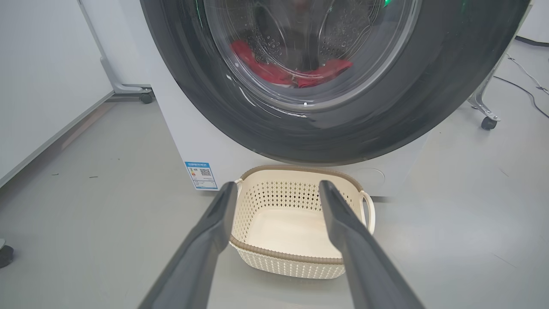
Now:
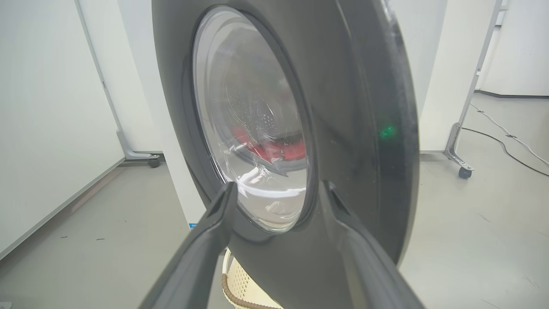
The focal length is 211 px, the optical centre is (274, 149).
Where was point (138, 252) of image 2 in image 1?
[133, 191]
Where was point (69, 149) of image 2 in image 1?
[45, 78]
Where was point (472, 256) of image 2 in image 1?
[487, 210]
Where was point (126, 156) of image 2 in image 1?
[115, 89]
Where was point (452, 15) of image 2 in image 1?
out of view
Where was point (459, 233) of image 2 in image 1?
[476, 185]
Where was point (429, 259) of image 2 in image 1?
[442, 209]
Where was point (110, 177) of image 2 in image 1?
[100, 113]
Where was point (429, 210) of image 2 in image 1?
[446, 160]
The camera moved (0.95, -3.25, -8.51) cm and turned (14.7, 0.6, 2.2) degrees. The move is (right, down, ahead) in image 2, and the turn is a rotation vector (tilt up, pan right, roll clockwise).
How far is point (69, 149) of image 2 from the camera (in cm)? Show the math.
In image 1: (45, 78)
Lens distortion: too large to triangulate
Depth ≈ 74.8 cm
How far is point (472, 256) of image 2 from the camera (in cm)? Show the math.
In image 1: (487, 210)
Lens distortion: too large to triangulate
Depth ≈ 57.6 cm
